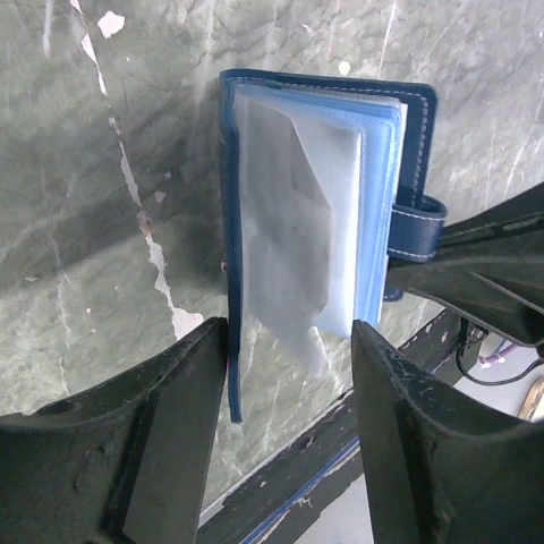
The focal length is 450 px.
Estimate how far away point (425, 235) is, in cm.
16.5
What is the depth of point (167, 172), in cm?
17.4
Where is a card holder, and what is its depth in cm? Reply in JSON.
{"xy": [324, 159], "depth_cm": 13.9}
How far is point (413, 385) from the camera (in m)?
0.088
